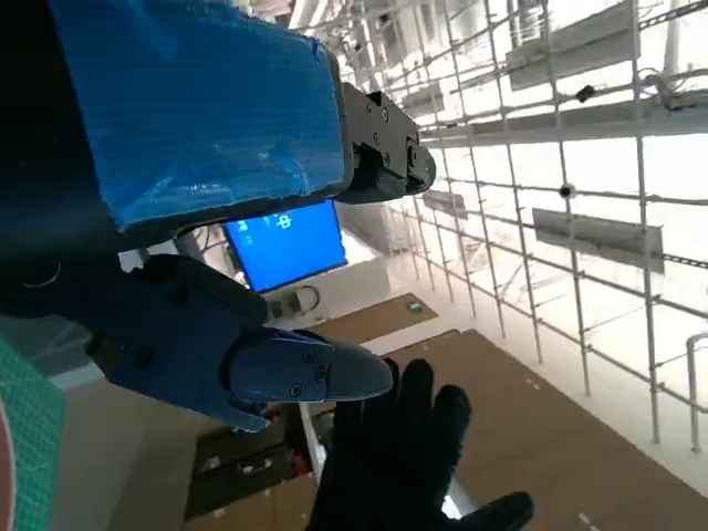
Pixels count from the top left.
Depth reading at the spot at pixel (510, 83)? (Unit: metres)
3.09m.
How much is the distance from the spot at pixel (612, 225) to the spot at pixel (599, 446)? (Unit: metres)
1.34m.
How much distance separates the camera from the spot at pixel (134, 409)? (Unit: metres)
2.25m.
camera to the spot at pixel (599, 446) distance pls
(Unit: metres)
2.43m.
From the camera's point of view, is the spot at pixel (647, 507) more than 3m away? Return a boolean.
False
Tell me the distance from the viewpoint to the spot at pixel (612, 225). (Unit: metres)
2.72m.
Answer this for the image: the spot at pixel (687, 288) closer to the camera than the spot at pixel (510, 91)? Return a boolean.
True
